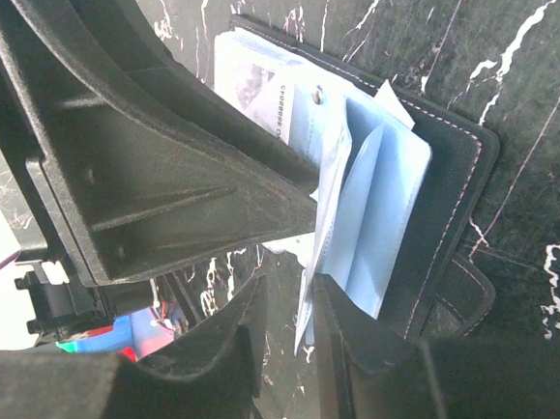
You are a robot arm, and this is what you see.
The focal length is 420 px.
Q1. In this wrist-cam shot, is the card holder located at (463, 143) on the left or the right side of the fingers?
a) left
b) right
A1. b) right

Q2. How far in front of the tool tip does the card holder located at (463, 143) sit along the tool axis, ignoring sideways offset?
A2. 0.017 meters

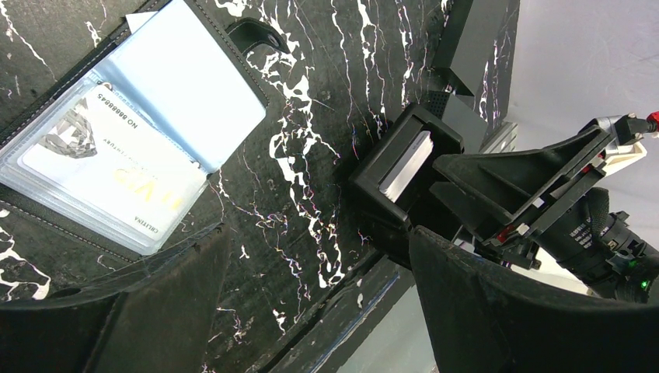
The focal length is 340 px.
Q3. In this wrist-cam shot, is the card holder located at (110, 157) on the left or the right side of the fingers?
a) left
b) right
A3. a) left

Q4. How far in front of the tool tip does the card holder located at (110, 157) sit along the tool axis, ignoring sideways offset?
a) 0.099 meters
b) 0.051 meters
A4. b) 0.051 meters

